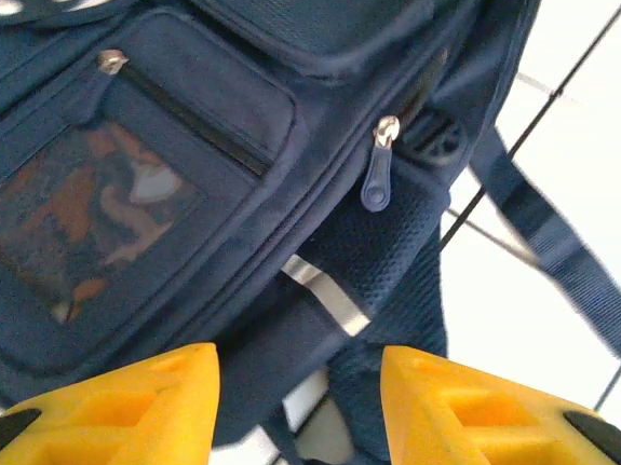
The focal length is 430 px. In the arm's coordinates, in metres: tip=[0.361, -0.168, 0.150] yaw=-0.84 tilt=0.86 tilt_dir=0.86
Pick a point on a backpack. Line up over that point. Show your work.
Backpack: pixel (165, 200)
Spot straight below the gripper: (332, 378)
Offset right in the image ~ -0.068 m
Offset up in the image ~ 0.073 m
Image right, in the arm's axes = (cos(yaw), sin(yaw)) = (cos(-0.84), sin(-0.84)) = (0.667, -0.745)
Image up, in the arm's axes = (-sin(yaw), cos(yaw)) = (0.745, 0.667)
Move = offset right * image right + offset up * image up = -0.068 * (0.667, -0.745) + 0.073 * (0.745, 0.667) = (0.009, 0.099) m
Target = tip + move = (0.361, -0.168) + (0.009, 0.099) = (0.370, -0.069) m
Length of the move = sqrt(0.009**2 + 0.099**2) = 0.099 m
Lined up before moving (within 0.02 m)? 0.099 >= 0.02, so no
